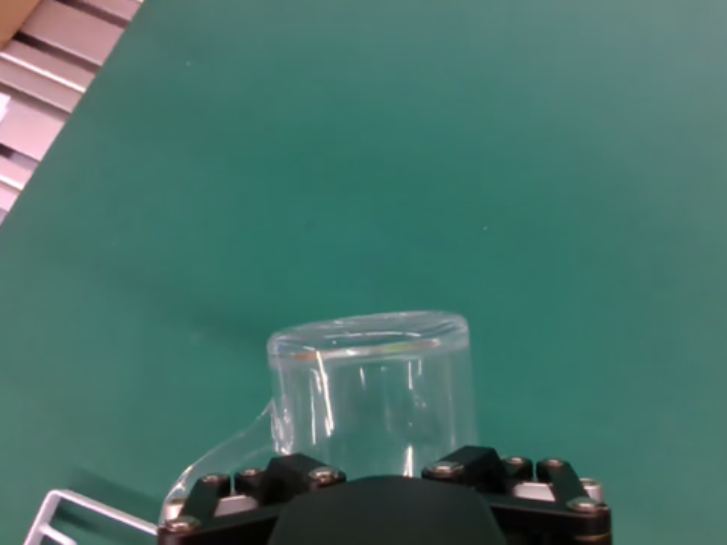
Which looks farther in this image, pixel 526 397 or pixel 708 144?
pixel 708 144

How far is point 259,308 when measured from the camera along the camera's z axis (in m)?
0.434

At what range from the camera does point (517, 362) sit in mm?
410

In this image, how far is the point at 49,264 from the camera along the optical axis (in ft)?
1.479

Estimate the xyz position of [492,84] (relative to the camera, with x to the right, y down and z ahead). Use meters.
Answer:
(0.087, -0.127, 0.459)

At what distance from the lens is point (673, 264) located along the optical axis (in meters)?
0.418

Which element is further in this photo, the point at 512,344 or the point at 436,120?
the point at 436,120

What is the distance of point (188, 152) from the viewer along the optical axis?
464 mm

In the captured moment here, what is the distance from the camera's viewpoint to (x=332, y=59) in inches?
18.63

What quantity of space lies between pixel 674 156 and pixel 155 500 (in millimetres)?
386

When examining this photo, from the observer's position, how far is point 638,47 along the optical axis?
457mm

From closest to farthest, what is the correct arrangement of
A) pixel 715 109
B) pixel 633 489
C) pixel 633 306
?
pixel 633 489 < pixel 633 306 < pixel 715 109

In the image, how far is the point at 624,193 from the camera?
43.2 centimetres

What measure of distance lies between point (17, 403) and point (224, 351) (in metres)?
0.130

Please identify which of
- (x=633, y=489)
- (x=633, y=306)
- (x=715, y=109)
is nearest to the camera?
(x=633, y=489)

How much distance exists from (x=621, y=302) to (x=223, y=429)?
0.255 metres

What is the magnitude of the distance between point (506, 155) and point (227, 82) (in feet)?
0.642

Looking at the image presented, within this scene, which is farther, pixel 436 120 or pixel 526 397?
pixel 436 120

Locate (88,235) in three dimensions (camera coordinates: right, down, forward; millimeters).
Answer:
(-178, -24, 454)

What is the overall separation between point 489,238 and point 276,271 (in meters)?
0.138

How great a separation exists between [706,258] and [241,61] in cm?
33.1

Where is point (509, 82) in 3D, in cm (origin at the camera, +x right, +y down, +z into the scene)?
(9.8, -12.8, 45.8)

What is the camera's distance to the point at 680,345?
0.404m
